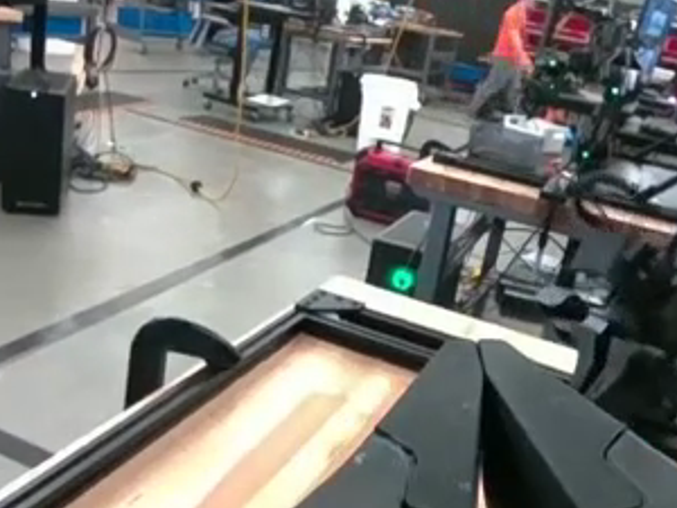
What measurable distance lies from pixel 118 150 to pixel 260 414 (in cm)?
424.1

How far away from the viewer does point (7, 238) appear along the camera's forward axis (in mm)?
3209

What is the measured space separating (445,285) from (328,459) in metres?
1.535

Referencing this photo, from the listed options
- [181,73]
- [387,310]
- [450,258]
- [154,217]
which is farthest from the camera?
[181,73]

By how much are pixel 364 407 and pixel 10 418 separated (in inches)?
65.03

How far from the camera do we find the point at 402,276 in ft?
7.744

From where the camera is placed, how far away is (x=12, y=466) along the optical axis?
1.844 meters

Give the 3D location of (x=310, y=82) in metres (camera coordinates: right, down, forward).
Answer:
(-0.202, -1.332, 5.713)

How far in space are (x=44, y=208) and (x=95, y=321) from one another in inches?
45.54

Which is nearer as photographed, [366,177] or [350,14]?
[366,177]

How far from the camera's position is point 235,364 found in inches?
26.47

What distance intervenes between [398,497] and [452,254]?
197.2 cm

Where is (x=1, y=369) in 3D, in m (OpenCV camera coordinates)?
(-0.985, 0.338, 2.259)

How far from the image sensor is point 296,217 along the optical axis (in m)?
4.064

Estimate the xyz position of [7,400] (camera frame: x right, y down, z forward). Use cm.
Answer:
(-90.3, 40.4, 211.3)

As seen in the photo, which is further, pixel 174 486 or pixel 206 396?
pixel 206 396

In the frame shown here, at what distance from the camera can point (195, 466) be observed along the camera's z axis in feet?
1.834

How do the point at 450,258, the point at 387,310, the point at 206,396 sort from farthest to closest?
the point at 450,258, the point at 387,310, the point at 206,396

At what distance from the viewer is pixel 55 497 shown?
19.56 inches

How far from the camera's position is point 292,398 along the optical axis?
668 millimetres

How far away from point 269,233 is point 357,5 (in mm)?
2317

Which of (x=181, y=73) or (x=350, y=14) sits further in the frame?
(x=181, y=73)

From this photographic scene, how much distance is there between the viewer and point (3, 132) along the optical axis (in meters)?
3.441
